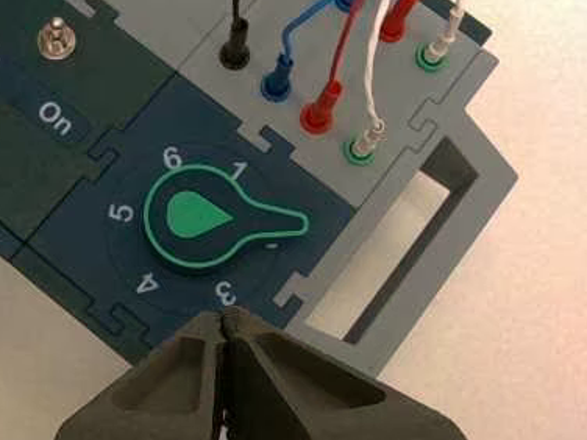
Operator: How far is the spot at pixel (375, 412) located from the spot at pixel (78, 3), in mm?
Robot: approximately 254 millimetres
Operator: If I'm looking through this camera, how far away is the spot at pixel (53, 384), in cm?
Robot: approximately 33.1 centimetres
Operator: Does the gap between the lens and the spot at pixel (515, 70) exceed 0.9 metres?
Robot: no
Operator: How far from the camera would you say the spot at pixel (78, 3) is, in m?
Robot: approximately 0.285 metres
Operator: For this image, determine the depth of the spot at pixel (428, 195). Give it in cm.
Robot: approximately 39.1 centimetres
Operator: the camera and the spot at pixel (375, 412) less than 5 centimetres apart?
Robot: no
